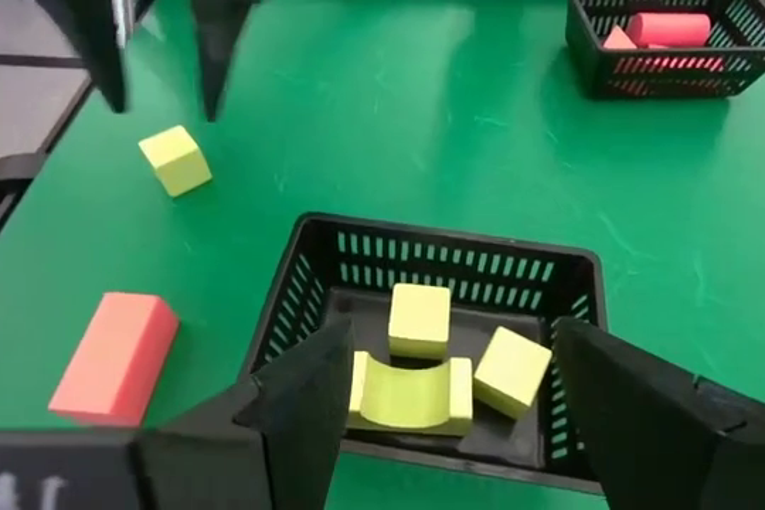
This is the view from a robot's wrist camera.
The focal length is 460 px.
Q1. Give the horizontal direction the pink-red bar block at 104,390 has to move in to be centred in the image. Answer in JSON.
A1. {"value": "right"}

Q2. Compared with the pale yellow bar block at 405,401, is the pale yellow cube at 170,148 on the right or the left in the picture? Answer in JSON.
A2. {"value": "left"}

Q3. Which way in the image, up or down, should the robot move the pale yellow cube at 170,148 to put it at the pale yellow bar block at 405,401? Answer in JSON.
A3. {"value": "down"}

Q4. To head to the pale yellow cube at 170,148, should the pink-red bar block at 104,390 move down or up in the image? Answer in JSON.
A4. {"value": "up"}

